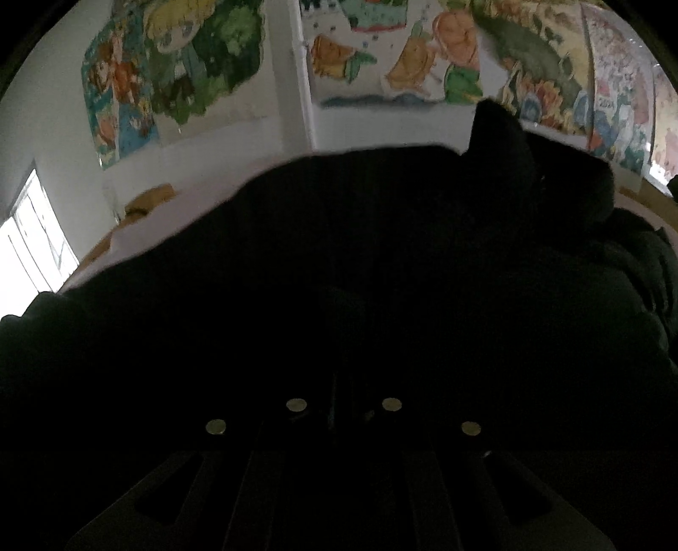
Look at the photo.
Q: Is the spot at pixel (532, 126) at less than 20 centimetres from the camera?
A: no
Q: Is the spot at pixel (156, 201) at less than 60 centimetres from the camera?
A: yes
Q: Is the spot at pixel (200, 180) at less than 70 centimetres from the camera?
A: yes
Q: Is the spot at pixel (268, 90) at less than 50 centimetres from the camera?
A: yes
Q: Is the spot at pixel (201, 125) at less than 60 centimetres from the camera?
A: yes
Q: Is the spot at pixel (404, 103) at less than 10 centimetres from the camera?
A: no
